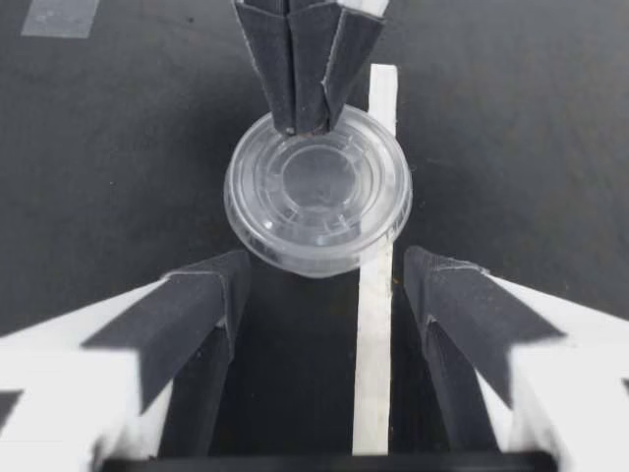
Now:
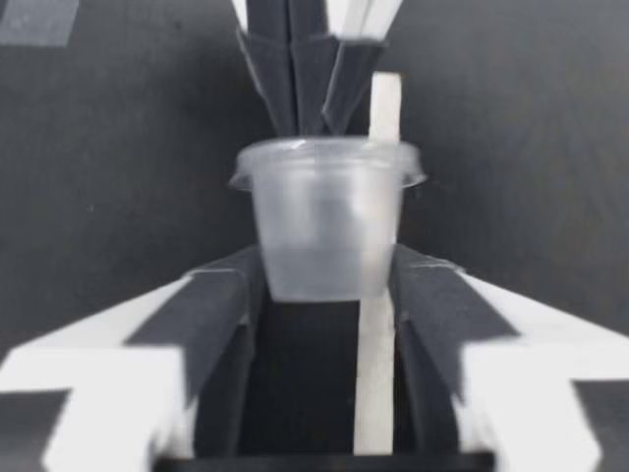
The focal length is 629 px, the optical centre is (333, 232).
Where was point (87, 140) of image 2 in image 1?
[106, 122]
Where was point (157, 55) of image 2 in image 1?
[172, 47]
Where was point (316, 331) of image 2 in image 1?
[318, 296]
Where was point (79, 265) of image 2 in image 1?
[97, 234]
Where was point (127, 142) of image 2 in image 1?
[143, 124]
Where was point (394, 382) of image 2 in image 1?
[391, 342]
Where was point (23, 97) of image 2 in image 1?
[47, 84]
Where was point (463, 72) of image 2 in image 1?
[456, 63]
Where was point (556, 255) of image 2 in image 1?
[544, 228]
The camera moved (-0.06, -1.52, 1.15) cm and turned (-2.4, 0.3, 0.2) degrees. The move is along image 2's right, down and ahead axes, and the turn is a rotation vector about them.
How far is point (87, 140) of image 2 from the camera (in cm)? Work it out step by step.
Same point in image 1: (106, 122)
Lens distortion: small
Without the rotation = (106, 122) rotated by (2.4, -0.3, -0.2) degrees = (100, 95)
Disparity in y = 95 − 140 = -45 px
Pixels from centre = 95 − 232 = -137 px
Depth = (focal length × move down − pixels from centre × move ahead) / disparity = (629 × (-1.52) − (-137) × 1.15) / (-45) = (-956.08 − (-157.55)) / (-45) = -798.53 / (-45) = 17.7 cm
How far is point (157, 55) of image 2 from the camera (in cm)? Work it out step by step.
Same point in image 1: (172, 47)
Lens distortion: small
Without the rotation = (172, 47) rotated by (2.4, -0.3, -0.2) degrees = (166, 18)
Disparity in y = 18 − 55 = -37 px
Pixels from centre = 18 − 232 = -214 px
Depth = (focal length × move down − pixels from centre × move ahead) / disparity = (629 × (-1.52) − (-214) × 1.15) / (-37) = (-956.08 − (-246.1)) / (-37) = -709.98 / (-37) = 19.2 cm
